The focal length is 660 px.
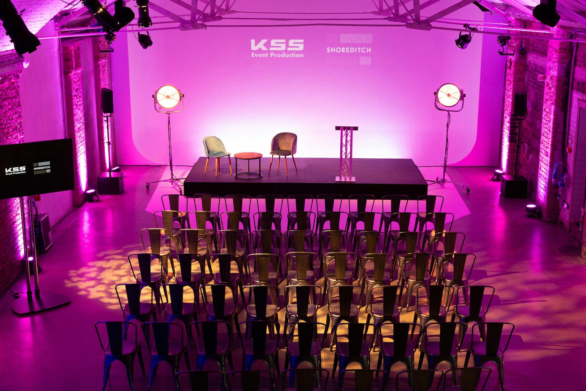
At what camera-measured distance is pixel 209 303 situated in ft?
27.9

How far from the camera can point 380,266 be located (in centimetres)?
789

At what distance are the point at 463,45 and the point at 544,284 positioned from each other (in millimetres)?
5592

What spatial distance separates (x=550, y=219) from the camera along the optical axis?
12.0 m

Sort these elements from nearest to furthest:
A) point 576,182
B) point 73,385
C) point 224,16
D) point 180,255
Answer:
point 73,385 < point 180,255 < point 576,182 < point 224,16

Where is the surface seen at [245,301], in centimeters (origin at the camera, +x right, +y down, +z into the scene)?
(-62, 137, 852)

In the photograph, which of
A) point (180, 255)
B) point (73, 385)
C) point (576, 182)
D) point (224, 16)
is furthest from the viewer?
point (224, 16)

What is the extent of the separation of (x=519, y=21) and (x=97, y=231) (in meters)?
9.38

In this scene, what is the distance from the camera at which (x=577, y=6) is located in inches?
352

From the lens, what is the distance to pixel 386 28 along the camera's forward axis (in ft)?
48.2

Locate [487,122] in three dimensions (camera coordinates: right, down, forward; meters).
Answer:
(4.58, -1.73, 15.49)

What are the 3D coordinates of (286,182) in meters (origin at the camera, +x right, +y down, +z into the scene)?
(-0.12, -0.25, 12.60)

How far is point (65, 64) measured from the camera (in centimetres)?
1195

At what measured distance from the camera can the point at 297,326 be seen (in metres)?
7.60

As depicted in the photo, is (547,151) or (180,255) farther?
(547,151)

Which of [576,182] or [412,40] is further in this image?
[412,40]

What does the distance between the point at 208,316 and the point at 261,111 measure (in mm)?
8493

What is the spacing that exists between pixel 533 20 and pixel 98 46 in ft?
28.9

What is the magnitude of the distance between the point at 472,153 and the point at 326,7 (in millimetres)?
4881

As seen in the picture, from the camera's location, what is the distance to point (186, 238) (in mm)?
9711

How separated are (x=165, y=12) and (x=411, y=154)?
673 centimetres

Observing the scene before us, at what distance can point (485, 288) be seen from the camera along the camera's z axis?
903 cm

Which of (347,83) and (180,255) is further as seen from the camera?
(347,83)
